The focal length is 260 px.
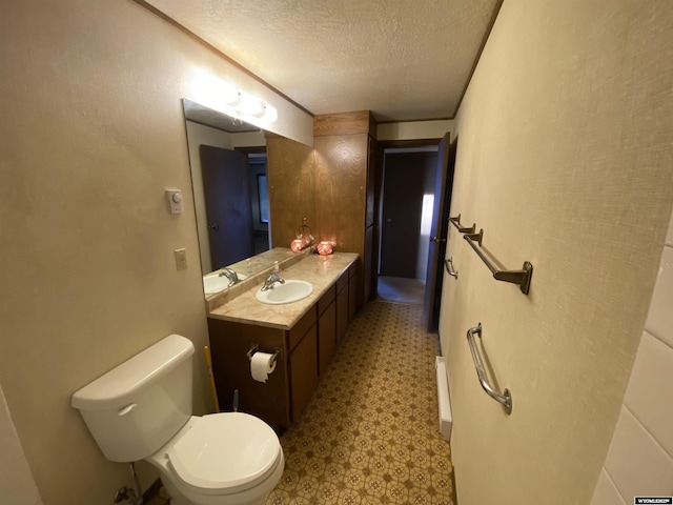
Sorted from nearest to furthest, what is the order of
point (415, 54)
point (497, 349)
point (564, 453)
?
point (564, 453) < point (497, 349) < point (415, 54)

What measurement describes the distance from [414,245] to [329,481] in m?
3.49

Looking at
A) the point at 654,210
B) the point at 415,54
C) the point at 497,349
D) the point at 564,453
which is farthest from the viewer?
the point at 415,54

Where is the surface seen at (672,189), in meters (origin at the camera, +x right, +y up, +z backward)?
(0.39, 0.07, -0.31)

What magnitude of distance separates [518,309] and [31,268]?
143cm

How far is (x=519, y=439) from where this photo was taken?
0.63 metres

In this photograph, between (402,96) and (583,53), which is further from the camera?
(402,96)

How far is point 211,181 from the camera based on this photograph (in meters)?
1.63

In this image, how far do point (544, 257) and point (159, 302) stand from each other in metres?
1.46

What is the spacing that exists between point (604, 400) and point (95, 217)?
1448 millimetres

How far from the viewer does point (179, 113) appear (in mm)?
1274

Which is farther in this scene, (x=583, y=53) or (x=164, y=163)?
(x=164, y=163)

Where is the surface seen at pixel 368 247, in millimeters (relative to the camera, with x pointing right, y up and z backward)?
(389, 57, -3209)

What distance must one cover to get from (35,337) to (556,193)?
1.50 metres

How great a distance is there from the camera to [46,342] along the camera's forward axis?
0.87 metres

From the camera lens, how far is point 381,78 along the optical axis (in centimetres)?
184

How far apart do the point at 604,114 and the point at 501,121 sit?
0.65 m

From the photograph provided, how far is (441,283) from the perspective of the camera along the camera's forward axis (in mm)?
3000

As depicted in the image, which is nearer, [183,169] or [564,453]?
[564,453]

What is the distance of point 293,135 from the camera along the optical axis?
2.41 metres

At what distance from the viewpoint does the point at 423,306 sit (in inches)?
137

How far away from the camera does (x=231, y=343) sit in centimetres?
156

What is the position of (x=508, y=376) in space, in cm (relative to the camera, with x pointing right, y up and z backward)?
(48, -34, -74)
